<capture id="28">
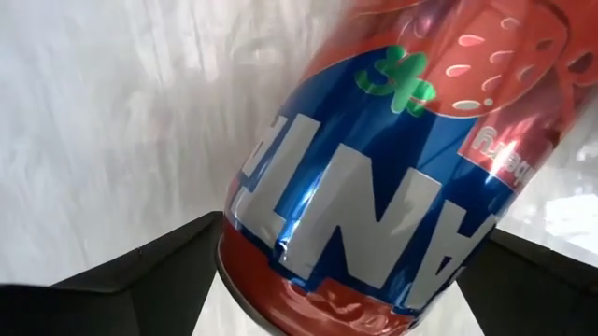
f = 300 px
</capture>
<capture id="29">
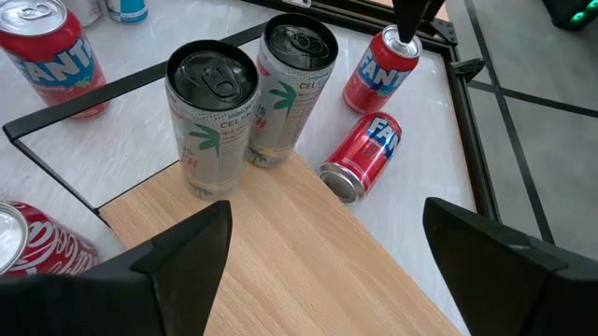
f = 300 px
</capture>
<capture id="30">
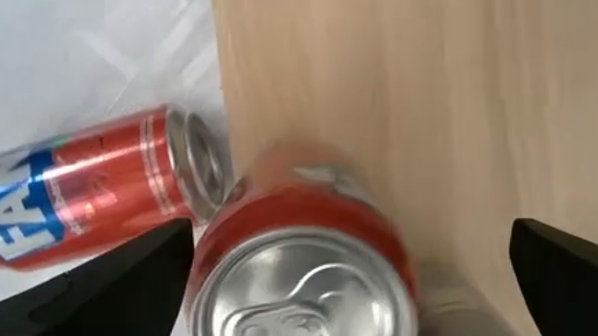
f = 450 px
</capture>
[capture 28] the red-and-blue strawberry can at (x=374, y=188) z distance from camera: 6.5 centimeters
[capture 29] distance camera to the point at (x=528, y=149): 177.6 centimeters
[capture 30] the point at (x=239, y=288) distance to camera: 10.7 centimeters
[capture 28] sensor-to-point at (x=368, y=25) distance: 7.2 centimeters
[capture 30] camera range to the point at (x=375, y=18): 21.2 centimeters
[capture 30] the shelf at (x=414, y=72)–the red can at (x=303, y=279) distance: 14.4 centimeters
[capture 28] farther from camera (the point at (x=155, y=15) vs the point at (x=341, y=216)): the point at (x=155, y=15)
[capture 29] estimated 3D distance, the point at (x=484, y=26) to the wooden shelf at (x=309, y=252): 265.6 centimeters
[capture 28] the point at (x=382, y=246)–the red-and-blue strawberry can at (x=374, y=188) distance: 1.3 centimeters
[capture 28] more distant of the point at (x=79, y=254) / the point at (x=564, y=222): the point at (x=564, y=222)
